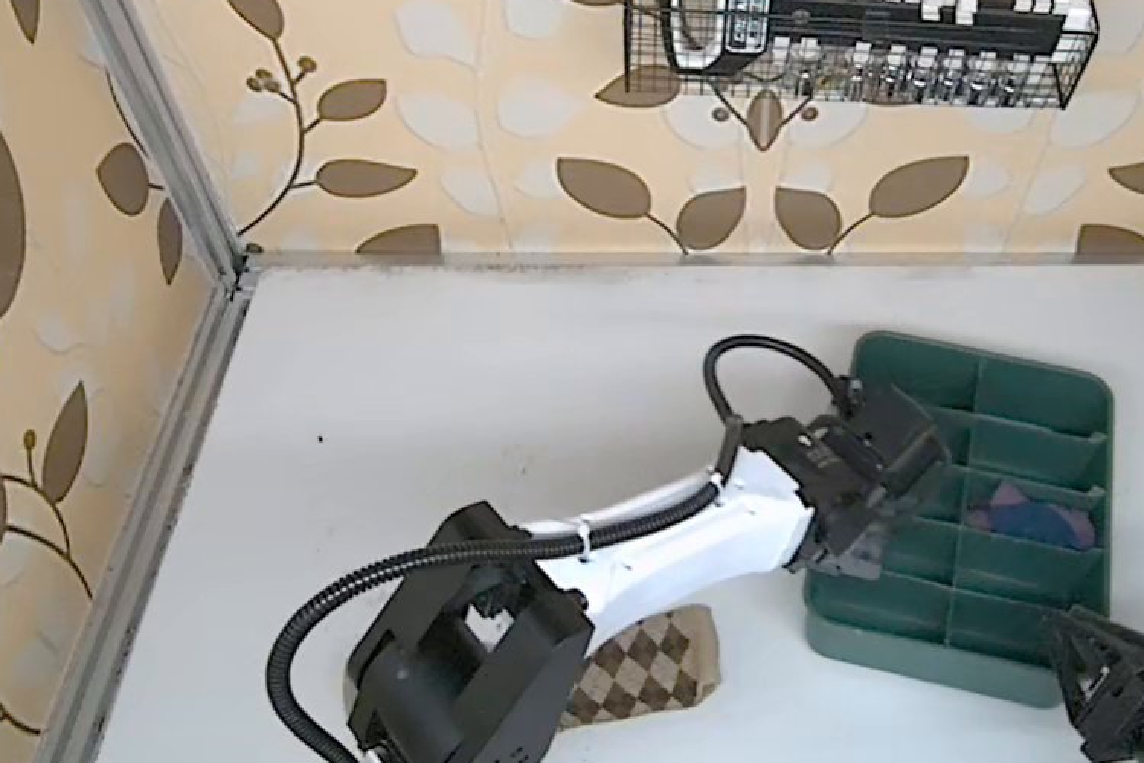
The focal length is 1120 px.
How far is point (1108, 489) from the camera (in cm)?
94.9
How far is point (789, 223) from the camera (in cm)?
123.3
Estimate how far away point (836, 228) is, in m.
1.238
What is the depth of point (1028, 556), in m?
0.918
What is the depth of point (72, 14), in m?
0.991
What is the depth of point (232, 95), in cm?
110.6
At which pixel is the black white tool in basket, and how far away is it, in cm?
(886, 29), 84.0 cm
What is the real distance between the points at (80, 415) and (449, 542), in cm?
63.2
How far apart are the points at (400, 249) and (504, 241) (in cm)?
11.9
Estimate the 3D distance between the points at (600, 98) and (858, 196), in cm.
29.5
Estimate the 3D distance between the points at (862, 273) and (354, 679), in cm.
79.5
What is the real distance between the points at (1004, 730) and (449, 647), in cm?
52.4
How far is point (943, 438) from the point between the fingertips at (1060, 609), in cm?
15.6
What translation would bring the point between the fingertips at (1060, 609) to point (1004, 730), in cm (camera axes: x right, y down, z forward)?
-0.8, 11.9, 11.3
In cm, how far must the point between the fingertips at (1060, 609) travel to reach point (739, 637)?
27.7
